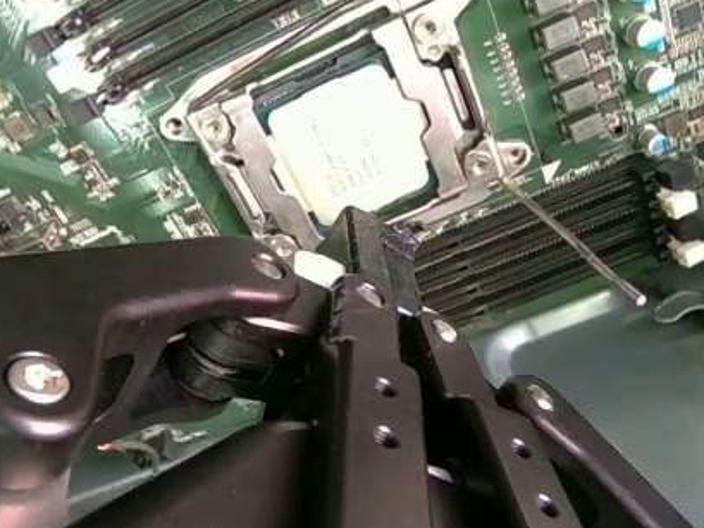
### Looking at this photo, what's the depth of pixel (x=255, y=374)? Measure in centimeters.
Approx. 10.9 cm

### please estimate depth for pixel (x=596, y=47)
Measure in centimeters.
Approx. 20.8 cm

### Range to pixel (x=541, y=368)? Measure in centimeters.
Approx. 24.0 cm

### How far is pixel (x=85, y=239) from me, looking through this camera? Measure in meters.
Approx. 0.230 m

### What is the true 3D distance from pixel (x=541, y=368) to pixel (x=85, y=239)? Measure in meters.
Approx. 0.164 m

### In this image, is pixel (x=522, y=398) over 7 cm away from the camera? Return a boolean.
True

